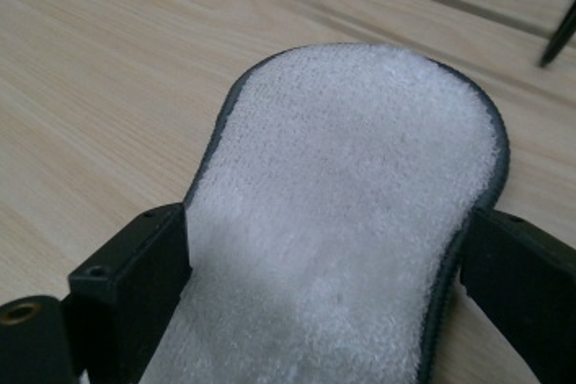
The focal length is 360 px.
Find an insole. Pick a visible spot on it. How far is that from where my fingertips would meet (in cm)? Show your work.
Where the fingertips would meet: pixel (317, 216), depth ≈ 11.2 cm
Insole: pixel (356, 159), depth ≈ 10.5 cm
Ahead = object depth - fingertip depth = 10.5 - 11.2 = -0.7 cm
Right of the fingertips ≈ 1.1 cm
Down from the fingertips ≈ -1.7 cm
Distance = √(ahead² + right² + down²) = √((-0.7)² + 1.1² + (-1.7)²) = 2.1 cm
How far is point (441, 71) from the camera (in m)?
0.116
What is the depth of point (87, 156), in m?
0.144
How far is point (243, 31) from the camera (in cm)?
16.1
